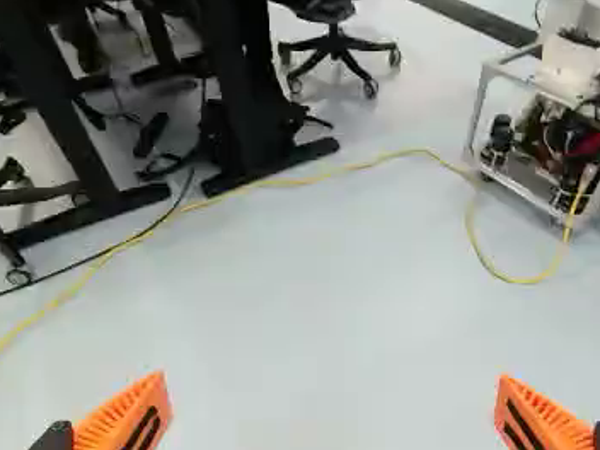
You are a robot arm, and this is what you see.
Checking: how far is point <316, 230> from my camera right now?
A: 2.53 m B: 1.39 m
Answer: B
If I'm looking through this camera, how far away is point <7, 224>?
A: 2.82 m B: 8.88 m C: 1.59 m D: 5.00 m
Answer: C
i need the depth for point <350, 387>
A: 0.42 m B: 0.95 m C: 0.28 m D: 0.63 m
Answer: B
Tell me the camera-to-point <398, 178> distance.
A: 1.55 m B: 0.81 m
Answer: A
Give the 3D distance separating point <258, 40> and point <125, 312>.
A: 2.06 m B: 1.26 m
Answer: B
